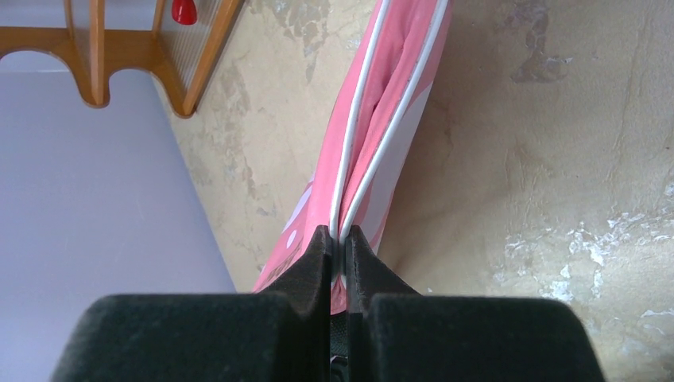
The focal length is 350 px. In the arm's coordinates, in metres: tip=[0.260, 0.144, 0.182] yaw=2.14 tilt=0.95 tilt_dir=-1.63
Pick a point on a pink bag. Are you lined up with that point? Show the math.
Pink bag: at (345, 200)
Spot straight below the gripper: (516, 156)
Offset right in the picture: about 0.010 m (measured in the arm's xy plane; from this camera angle, the point appears left of the landing spot)
Offset up in the picture: about 0.019 m (measured in the arm's xy plane; from this camera angle, the point appears below the landing spot)
Picture right, in the arm's axes = (cos(yaw), sin(yaw)) = (cos(2.14), sin(2.14)) = (-0.539, 0.842)
Picture up, in the arm's axes = (-sin(yaw), cos(yaw)) = (-0.842, -0.539)
Move = offset right * picture right + offset up * picture up = 0.010 * (-0.539, 0.842) + 0.019 * (-0.842, -0.539) = (-0.021, -0.002) m
Goal = tip + move = (0.260, 0.144) + (-0.021, -0.002) = (0.239, 0.142) m
Length of the move = sqrt((-0.021)^2 + (-0.002)^2) = 0.021 m
Lined up (within 0.02 m)? 0.021 >= 0.02, so no
